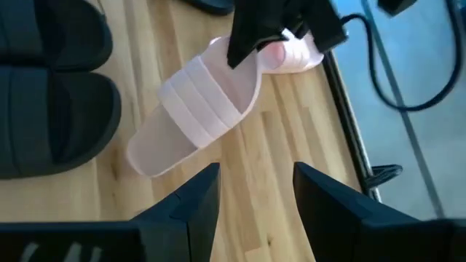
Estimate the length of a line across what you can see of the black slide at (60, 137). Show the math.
Physical span ≈ 9.9 cm
Edges: (60, 73), (60, 172)
Span in the image = 172 - 73 = 99 px
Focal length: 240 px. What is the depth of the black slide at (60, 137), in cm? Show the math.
Depth = focal length * physical span / span in the image = 240 * 9.9 / 99 = 24.0 cm
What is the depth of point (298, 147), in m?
0.49
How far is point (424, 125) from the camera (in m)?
1.89
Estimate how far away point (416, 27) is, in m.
2.16
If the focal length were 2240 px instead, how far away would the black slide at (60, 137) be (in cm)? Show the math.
Depth = focal length * physical span / span in the image = 2240 * 9.9 / 99 = 224.0 cm
